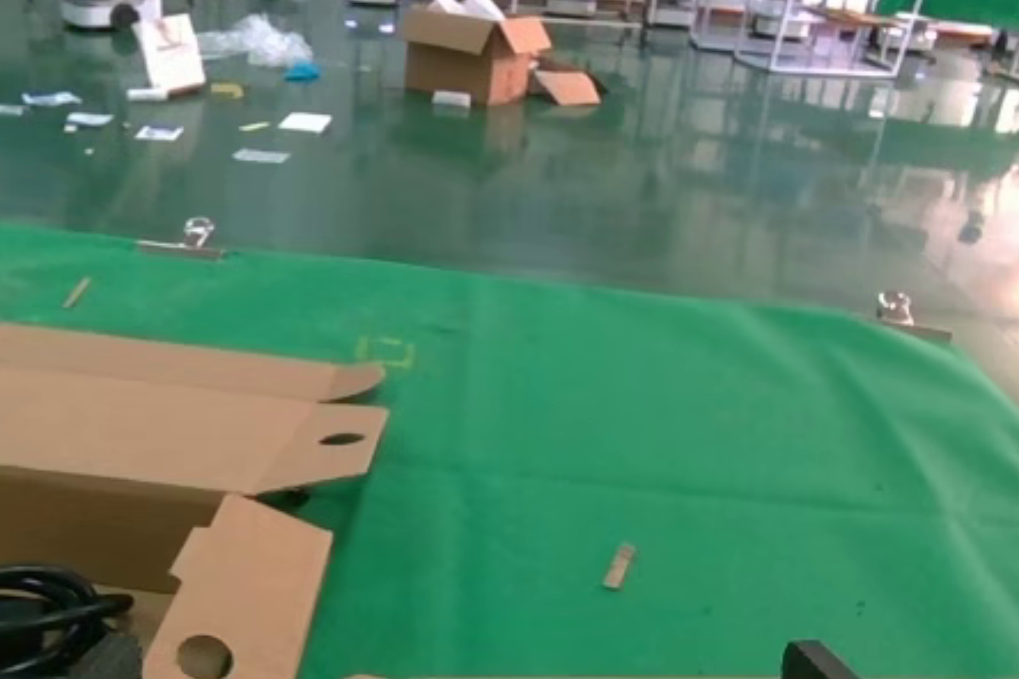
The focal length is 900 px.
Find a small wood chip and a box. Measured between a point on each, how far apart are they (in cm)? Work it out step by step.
Small wood chip: at (625, 556), depth ≈ 45.7 cm
Box: at (467, 53), depth ≈ 418.2 cm
Difference in the image plane ≈ 118.9 cm
Depth difference = 418.2 − 45.7 = 372.5 cm
Straight-line distance = √(difference in the image plane² + depth difference²) = √(118.9² + 372.5²) = 391.0 cm
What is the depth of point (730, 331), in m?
0.689
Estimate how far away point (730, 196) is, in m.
3.400
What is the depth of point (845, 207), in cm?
334.8
